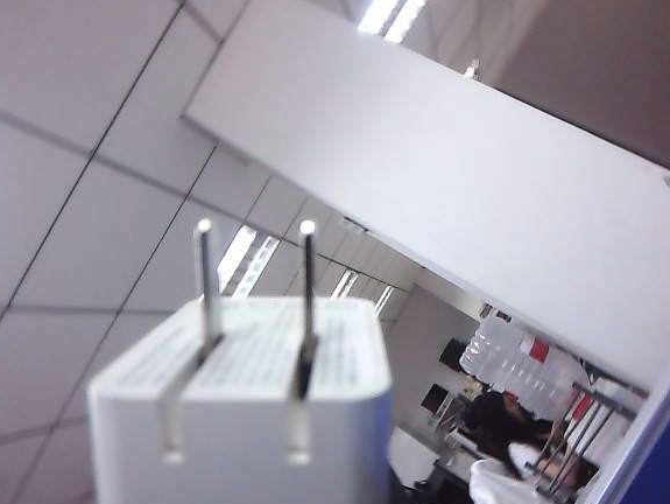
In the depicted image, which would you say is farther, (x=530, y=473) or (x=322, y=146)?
(x=530, y=473)

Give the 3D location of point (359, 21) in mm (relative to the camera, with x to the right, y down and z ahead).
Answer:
(127, -1200, 2789)

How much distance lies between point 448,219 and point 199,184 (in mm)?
1270

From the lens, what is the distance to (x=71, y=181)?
185.8 centimetres

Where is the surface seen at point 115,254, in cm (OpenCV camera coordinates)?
(-93.4, 1.3, 226.1)

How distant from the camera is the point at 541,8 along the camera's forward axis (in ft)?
6.093

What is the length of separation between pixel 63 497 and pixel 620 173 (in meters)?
3.050

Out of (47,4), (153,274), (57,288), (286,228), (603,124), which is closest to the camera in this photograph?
(47,4)

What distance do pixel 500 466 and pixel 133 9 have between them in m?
2.704

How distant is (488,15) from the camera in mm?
4197

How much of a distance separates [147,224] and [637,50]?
6.467ft

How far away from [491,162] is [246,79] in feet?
3.273

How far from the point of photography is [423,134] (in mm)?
1839

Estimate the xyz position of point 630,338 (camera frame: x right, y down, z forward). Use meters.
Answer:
(0.889, 0.261, 1.602)

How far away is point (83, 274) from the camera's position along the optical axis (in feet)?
7.061

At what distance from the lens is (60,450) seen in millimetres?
2608

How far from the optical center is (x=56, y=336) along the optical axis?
2193 millimetres

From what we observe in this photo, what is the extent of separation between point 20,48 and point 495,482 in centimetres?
266.9

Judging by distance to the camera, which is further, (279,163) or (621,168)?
(279,163)

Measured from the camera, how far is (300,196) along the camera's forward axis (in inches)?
138.97

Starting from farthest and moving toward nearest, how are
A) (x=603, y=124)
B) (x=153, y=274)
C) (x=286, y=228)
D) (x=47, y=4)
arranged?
(x=286, y=228), (x=153, y=274), (x=603, y=124), (x=47, y=4)

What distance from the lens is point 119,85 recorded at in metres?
1.813

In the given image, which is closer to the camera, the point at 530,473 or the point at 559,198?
the point at 559,198
